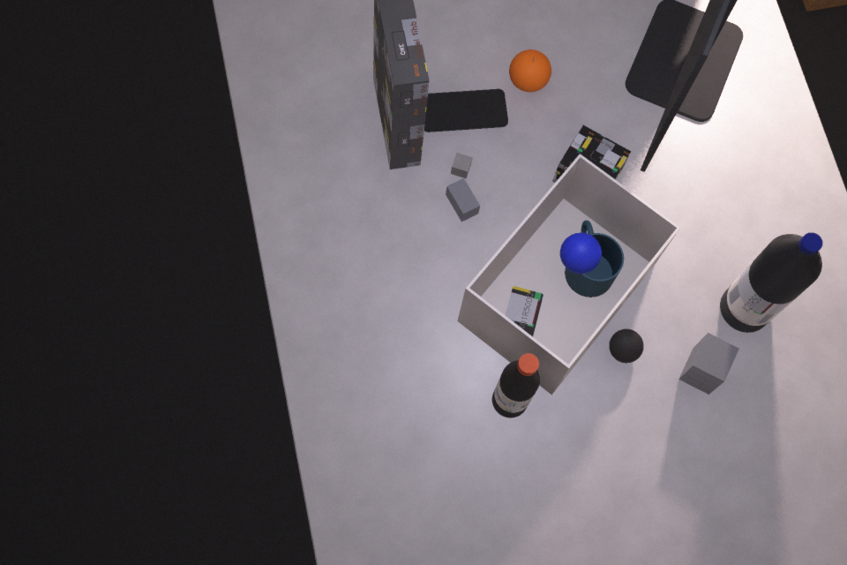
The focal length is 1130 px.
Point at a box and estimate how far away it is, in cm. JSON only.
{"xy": [400, 80], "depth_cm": 171.3}
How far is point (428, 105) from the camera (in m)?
2.031
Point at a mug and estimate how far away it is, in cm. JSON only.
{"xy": [603, 271], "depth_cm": 194.3}
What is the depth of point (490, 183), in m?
1.996
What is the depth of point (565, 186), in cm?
191.6
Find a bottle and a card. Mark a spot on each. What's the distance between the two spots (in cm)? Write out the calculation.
Bottle: at (772, 282), depth ≈ 172.1 cm
Card: at (524, 308), depth ≈ 191.7 cm
Offset in the image plane ≈ 36.2 cm
Depth offset = 191.7 - 172.1 = 19.6 cm
Total distance = √(offset in the image plane² + depth offset²) = √(36.2² + 19.6²) = 41.2 cm
